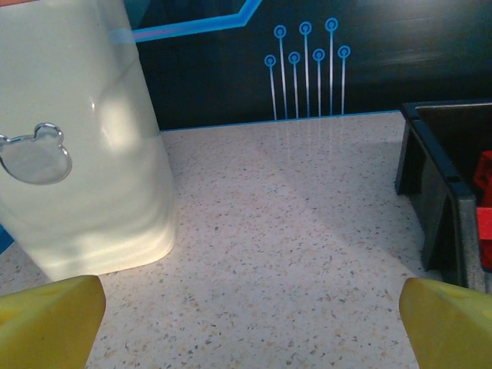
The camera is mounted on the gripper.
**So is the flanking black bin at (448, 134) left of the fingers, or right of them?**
right

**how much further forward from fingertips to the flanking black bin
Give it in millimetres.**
187

